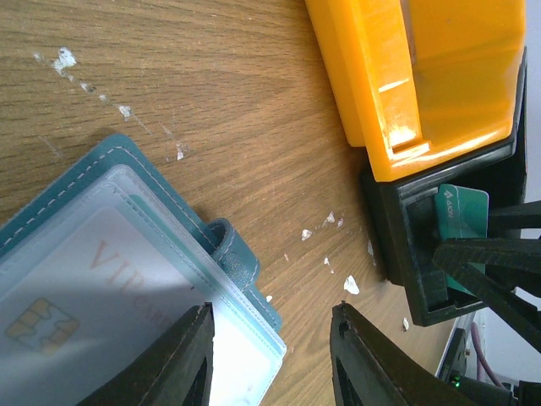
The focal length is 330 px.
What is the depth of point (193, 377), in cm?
8.1
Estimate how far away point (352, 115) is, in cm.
17.6
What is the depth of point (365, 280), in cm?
22.3
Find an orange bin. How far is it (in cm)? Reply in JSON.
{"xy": [423, 71], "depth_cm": 24.7}
